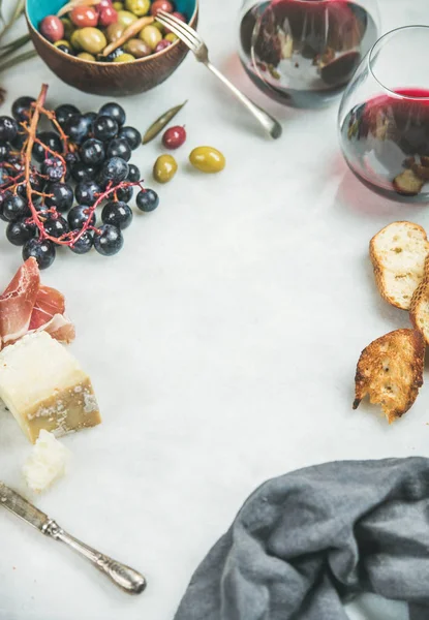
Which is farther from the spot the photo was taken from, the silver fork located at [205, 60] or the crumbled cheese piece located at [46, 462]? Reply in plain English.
The silver fork is further away.
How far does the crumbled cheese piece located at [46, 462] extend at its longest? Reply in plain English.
It measures roughly 0.045m.
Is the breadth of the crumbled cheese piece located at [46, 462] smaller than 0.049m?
Yes.
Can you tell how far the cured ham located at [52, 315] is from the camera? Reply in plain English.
Depth: 1.090m.
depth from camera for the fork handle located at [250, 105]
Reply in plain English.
It's roughly 1.223m from the lens.
